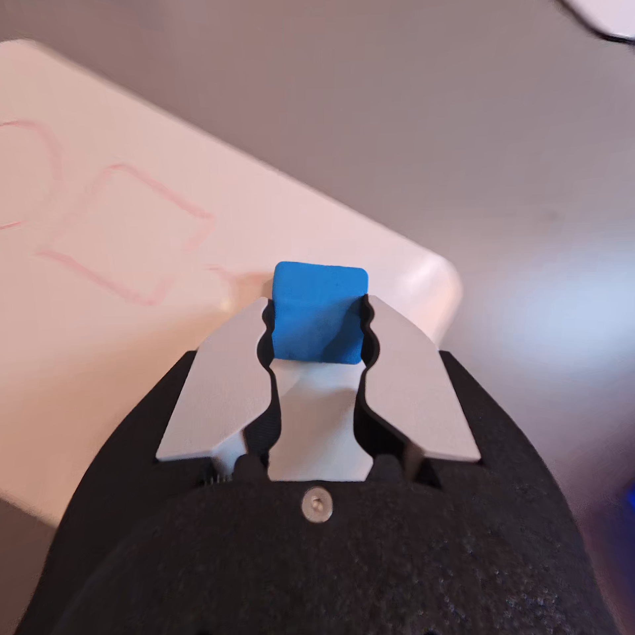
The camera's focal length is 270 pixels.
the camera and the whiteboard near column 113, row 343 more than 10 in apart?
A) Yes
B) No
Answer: B
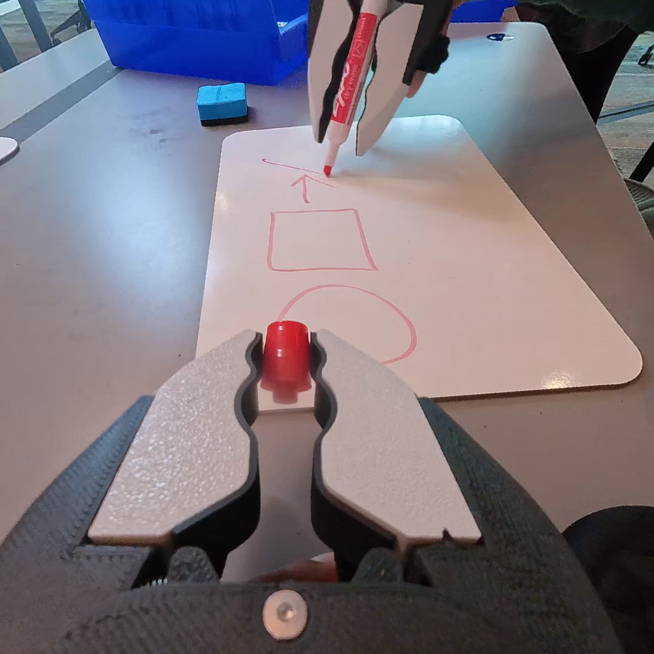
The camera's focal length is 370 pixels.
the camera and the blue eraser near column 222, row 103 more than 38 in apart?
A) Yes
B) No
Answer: B
